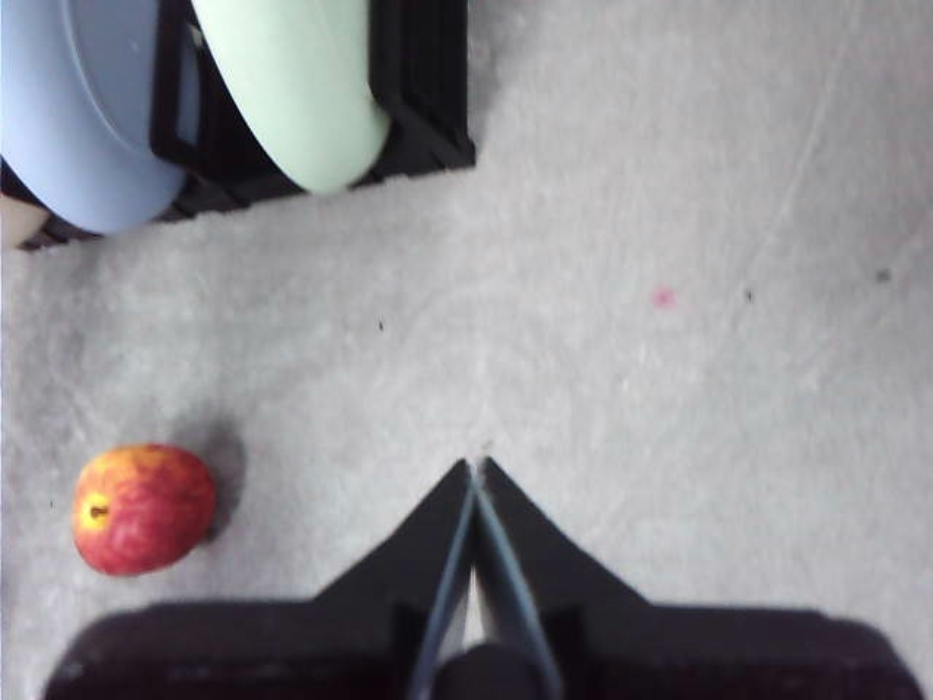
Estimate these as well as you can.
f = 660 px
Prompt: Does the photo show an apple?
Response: yep

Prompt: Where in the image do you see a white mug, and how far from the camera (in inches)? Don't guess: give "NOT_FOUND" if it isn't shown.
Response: NOT_FOUND

